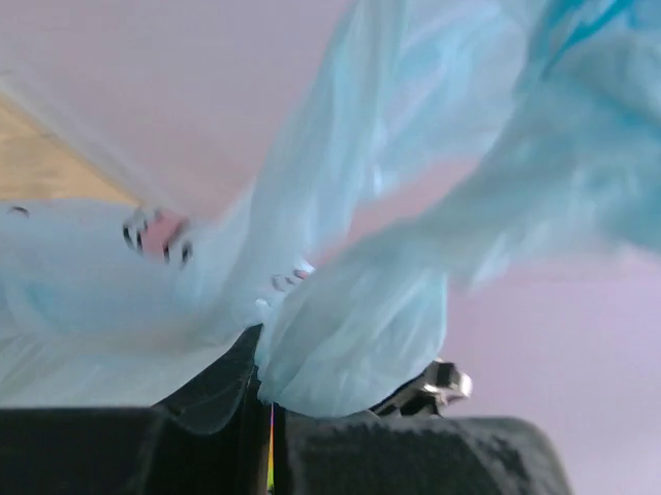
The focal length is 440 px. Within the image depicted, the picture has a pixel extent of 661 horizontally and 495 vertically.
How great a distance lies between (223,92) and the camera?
0.393m

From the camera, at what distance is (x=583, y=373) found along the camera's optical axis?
72.1cm

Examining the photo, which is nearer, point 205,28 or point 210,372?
point 210,372

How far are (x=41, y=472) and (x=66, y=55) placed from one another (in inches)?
16.35

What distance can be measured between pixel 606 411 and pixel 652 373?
0.285 feet

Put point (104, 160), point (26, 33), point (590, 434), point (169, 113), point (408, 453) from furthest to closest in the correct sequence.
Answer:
point (590, 434) → point (104, 160) → point (169, 113) → point (26, 33) → point (408, 453)

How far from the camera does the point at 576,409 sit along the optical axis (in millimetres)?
719

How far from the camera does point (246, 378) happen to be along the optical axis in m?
0.090

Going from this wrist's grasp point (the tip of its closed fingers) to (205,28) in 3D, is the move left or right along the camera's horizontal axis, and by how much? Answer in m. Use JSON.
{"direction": "left", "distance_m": 0.077}

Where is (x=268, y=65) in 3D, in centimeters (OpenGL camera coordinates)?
(-5.2, 15.1, -36.5)

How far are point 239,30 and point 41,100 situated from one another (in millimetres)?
204

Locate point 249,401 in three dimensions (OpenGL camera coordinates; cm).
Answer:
(-1.5, -2.9, -8.3)

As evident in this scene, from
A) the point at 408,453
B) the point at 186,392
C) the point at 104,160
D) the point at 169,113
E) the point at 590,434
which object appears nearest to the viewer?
the point at 408,453

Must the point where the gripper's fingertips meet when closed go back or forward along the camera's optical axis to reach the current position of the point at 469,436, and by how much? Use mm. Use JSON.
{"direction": "back", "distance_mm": 113}

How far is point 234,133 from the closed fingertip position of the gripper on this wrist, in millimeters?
342

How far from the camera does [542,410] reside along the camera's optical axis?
2.409 feet

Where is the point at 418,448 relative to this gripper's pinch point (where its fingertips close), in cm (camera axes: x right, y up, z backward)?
(2.5, 1.1, 11.4)

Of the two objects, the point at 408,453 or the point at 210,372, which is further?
the point at 210,372

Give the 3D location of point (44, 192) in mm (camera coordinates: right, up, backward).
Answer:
(-259, 50, -383)

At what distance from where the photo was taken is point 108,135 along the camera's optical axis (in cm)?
44.8

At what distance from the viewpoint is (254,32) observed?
1.098 ft

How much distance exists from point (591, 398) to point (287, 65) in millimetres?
683

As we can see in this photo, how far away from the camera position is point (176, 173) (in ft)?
1.695

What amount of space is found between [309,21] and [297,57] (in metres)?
0.036

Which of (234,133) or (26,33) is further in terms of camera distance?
(234,133)

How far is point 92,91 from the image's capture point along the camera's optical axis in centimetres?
38.8
